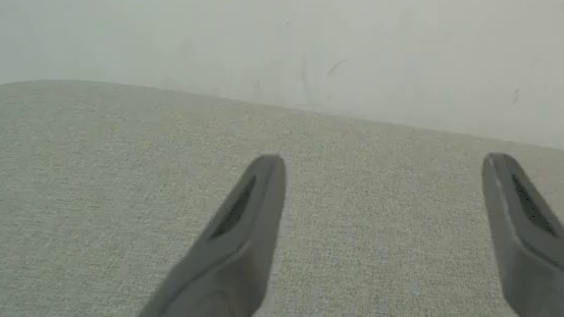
Prompt: the depth at the surface at [188, 6]? (Unit: mm) No need to be exact. Answer in a sentence.
Response: I'd say 610 mm.

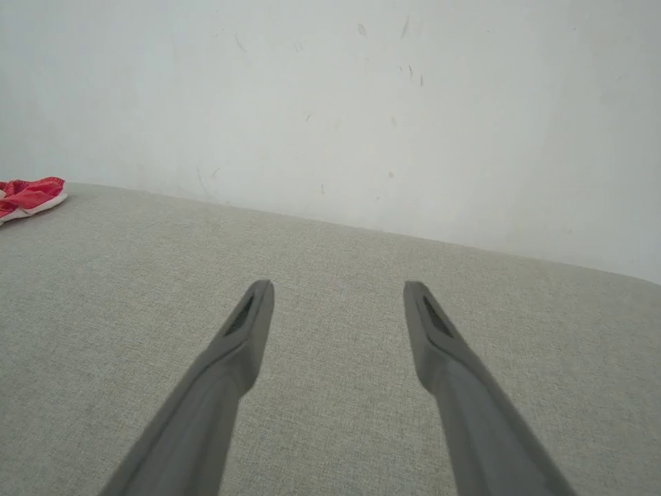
Prompt: the depth at the surface at [602, 293]? (Unit: mm) No need to be exact. Answer in a sentence.
Response: I'd say 376 mm.

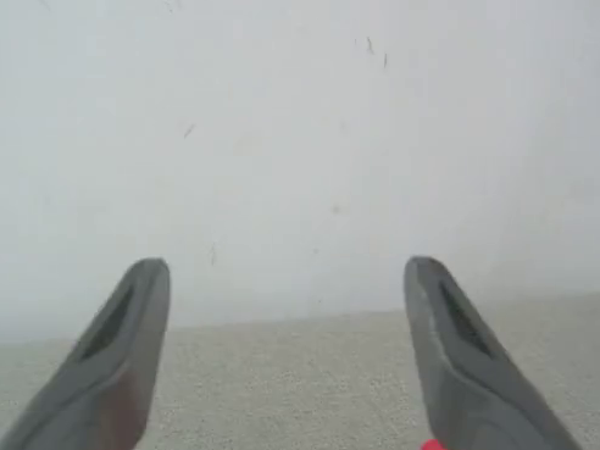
Prompt: the depth at the surface at [364, 150]? (Unit: mm) No need to be exact. Answer in a sentence.
Response: I'd say 586 mm.

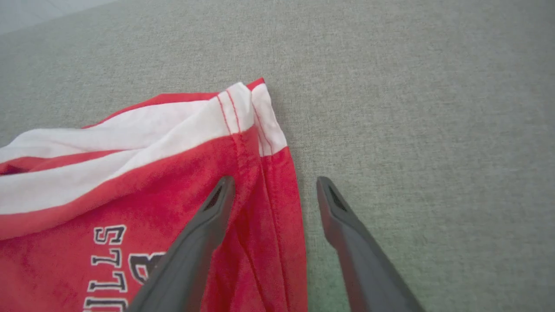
Prompt: the depth at the surface at [260, 301]? (Unit: mm) No need to be exact. Answer in a sentence.
Response: I'd say 100 mm.

